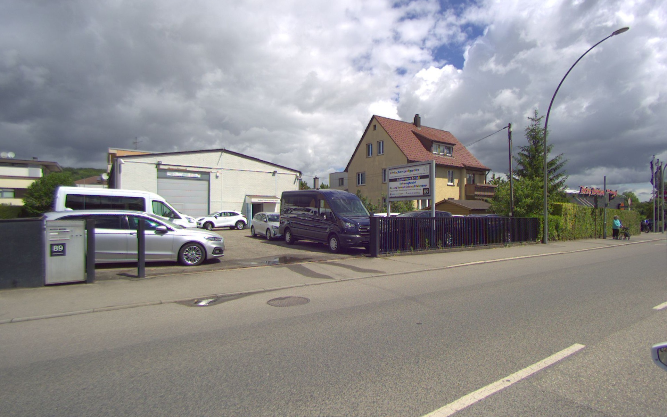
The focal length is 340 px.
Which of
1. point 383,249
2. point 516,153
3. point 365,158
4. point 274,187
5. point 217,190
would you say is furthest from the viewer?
point 365,158

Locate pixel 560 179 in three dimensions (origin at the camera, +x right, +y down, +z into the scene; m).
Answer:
(16.39, -2.21, 25.00)

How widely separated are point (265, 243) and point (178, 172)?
16312 mm

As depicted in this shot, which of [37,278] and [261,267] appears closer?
[37,278]

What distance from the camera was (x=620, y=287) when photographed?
702 cm

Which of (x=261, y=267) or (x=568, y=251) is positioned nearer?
(x=261, y=267)

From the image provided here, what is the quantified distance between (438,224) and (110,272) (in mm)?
11105

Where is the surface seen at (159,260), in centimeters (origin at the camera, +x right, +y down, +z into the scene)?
(-496, 134, 959)

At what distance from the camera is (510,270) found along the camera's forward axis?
369 inches

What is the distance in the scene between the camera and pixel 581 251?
1467 centimetres

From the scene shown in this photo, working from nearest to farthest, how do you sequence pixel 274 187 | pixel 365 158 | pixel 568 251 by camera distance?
1. pixel 568 251
2. pixel 274 187
3. pixel 365 158

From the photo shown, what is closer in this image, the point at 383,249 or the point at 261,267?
the point at 261,267

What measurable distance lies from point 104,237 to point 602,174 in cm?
2931

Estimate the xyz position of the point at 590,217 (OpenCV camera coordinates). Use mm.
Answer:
(17469, 398, 23456)

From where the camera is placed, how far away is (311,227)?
1386 centimetres

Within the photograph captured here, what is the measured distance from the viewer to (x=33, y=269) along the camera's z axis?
6.73 metres

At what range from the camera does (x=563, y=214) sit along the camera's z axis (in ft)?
67.2

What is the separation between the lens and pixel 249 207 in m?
29.4

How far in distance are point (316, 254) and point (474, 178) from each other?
3089cm

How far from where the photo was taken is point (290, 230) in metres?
15.7

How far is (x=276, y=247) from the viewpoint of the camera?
13.7m

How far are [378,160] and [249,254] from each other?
24649 mm

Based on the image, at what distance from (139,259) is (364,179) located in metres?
29.4
